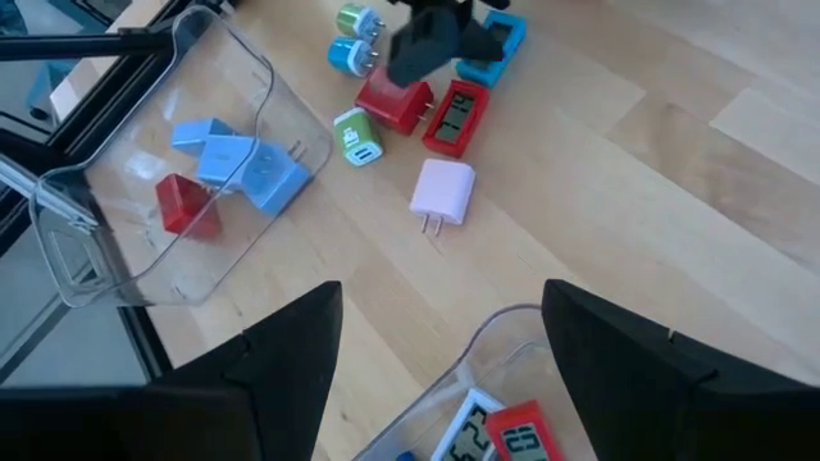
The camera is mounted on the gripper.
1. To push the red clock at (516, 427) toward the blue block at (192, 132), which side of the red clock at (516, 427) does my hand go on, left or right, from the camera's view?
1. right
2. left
1. right
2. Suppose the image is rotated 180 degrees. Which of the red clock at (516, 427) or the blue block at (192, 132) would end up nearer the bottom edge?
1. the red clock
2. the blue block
2. the blue block
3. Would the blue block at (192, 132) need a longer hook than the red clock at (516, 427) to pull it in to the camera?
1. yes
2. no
1. yes
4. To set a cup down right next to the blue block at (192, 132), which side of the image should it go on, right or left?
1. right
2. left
2. left
